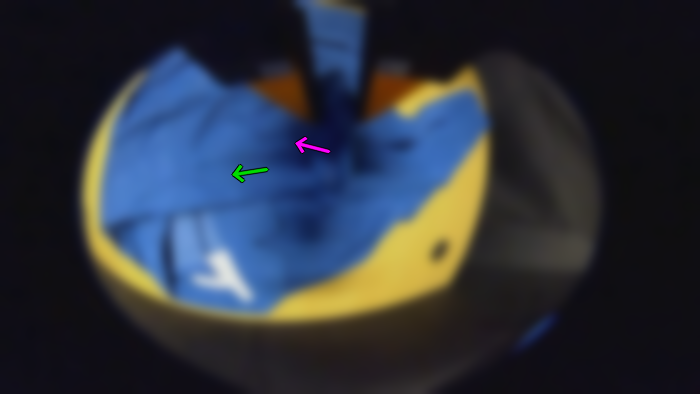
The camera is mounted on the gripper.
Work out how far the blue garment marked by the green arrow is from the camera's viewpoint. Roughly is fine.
approximately 14 cm

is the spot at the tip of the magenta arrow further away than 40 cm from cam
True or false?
false

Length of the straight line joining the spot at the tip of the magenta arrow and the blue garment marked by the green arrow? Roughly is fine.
approximately 7 cm

